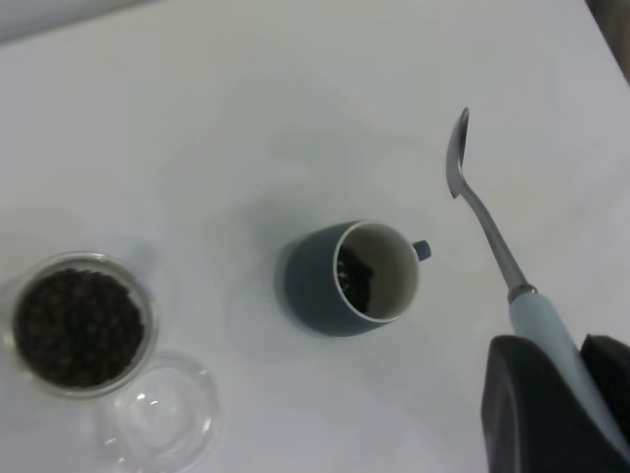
(1) please estimate depth for the grey cup located at (325,286)
[metres]
Solution: 0.454
(2) please estimate depth for the surface at (444,319)
[metres]
Solution: 0.606
(3) please estimate depth for the surface at (171,130)
[metres]
Solution: 0.504
(4) please estimate depth for the surface at (240,401)
[metres]
Solution: 0.489
(5) please estimate depth for the surface at (497,427)
[metres]
Solution: 0.117
(6) please estimate depth for the surface at (607,160)
[metres]
Solution: 0.782
(7) How far does the surface at (132,360) lie from the point of view of this shot in metres?
Solution: 0.387
